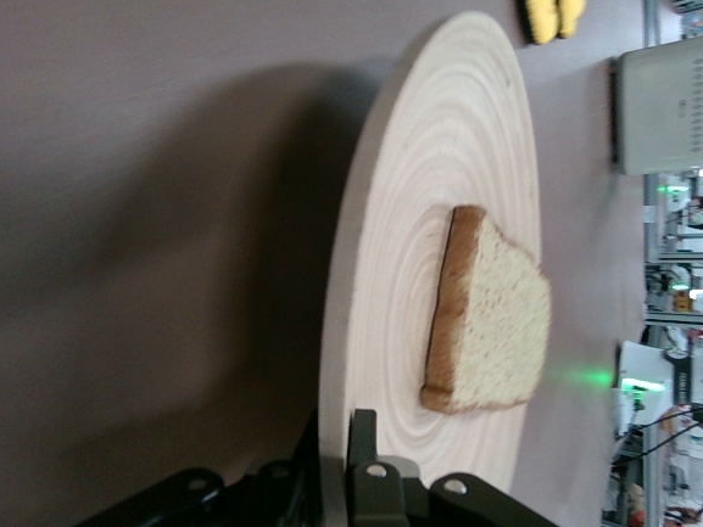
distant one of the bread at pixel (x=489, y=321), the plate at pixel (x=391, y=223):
The bread.
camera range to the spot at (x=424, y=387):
238 millimeters.
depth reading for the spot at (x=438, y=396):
235 millimeters.
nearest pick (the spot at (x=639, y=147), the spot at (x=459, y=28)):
The spot at (x=459, y=28).
